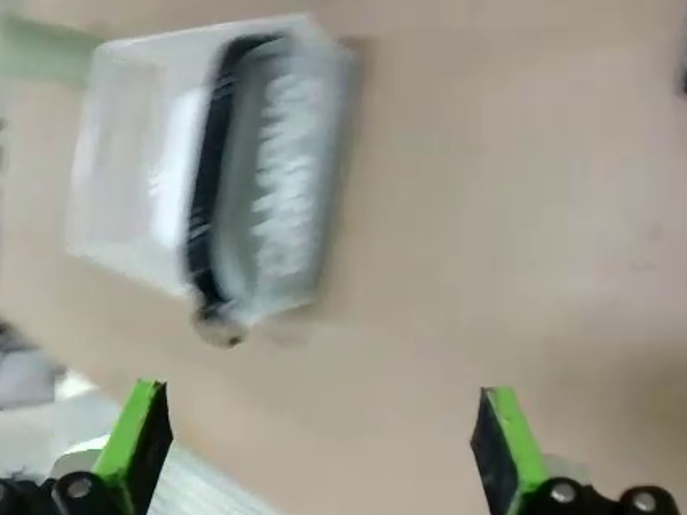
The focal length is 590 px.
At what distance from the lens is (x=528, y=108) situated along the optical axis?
1.154 feet

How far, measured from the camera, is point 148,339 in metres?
0.694

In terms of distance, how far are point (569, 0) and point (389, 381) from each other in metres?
0.299

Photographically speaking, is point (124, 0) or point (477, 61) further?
point (124, 0)

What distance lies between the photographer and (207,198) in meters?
0.377

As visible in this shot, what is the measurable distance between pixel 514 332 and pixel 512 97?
0.497 ft

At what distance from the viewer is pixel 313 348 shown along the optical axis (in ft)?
1.643

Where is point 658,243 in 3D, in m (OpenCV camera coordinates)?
(0.181, -0.006, 0.302)

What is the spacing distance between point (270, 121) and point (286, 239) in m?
0.085

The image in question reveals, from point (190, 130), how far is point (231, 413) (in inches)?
11.55

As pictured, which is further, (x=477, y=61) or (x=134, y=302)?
(x=134, y=302)

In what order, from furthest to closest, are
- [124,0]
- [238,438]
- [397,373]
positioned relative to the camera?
[124,0] > [238,438] > [397,373]

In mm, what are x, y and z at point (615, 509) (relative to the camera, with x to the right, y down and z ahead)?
(50, 46, 92)

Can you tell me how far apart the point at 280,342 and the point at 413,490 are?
0.605 feet

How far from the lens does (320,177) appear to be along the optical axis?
422 millimetres

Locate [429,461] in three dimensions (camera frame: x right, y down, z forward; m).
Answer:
(0.067, 0.153, 0.420)

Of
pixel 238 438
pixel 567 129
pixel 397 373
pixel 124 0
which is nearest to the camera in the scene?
pixel 567 129

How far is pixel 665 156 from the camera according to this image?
29.6 centimetres

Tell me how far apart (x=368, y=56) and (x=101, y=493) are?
40.9 centimetres

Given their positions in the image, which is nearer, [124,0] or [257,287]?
[257,287]

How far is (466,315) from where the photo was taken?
39.5 centimetres

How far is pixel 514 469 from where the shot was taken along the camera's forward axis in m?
0.105

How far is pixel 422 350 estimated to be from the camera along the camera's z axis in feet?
1.379
